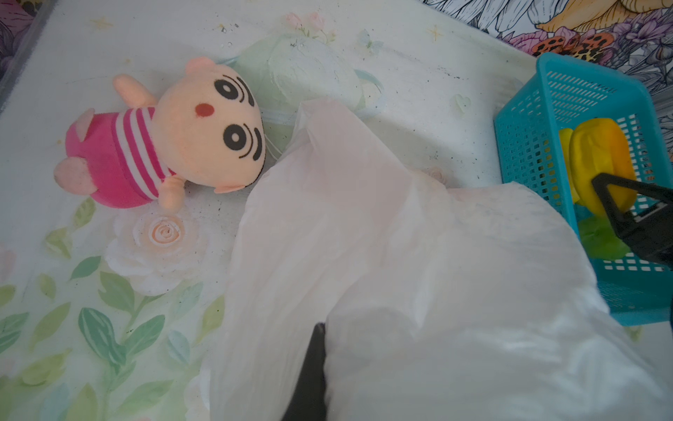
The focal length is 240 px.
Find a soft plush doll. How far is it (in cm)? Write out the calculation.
Pixel: (192, 136)
Edges: (145, 87), (171, 210)
Size in the image = sqrt((171 - 145)^2 + (210 - 87)^2) = 126 px
Actual size ≈ 11.5 cm
Distance = focal length * actual size / size in the image = 240 * 11.5 / 126 = 21.9 cm
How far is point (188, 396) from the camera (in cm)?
24.5
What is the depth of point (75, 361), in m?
0.229
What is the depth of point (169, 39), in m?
0.307
